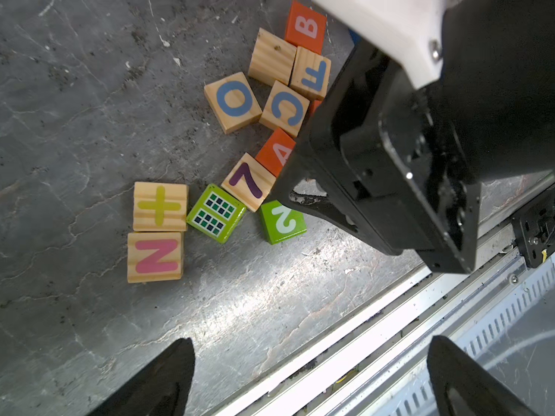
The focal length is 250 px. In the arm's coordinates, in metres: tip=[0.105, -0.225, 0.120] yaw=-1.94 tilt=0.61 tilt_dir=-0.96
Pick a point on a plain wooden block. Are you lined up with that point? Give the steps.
Plain wooden block: pixel (273, 53)
Spot straight below the gripper: (260, 286)
Gap right in the picture: about 0.006 m
Gap up in the picture: about 0.165 m
Picture right, in the arm's axes = (cos(yaw), sin(yaw)) = (cos(-1.94), sin(-1.94)) = (-0.361, -0.933)
Picture up, in the arm's axes = (-sin(yaw), cos(yaw)) = (0.933, -0.361)
Move = gap right * picture right + gap up * picture up = 0.006 * (-0.361, -0.933) + 0.165 * (0.933, -0.361) = (0.152, -0.065) m
Target = tip + move = (0.105, -0.225) + (0.152, -0.065) = (0.257, -0.290) m
Distance to move = sqrt(0.152^2 + (-0.065)^2) = 0.165 m
Lined up (within 0.02 m)? 0.165 >= 0.02, so no
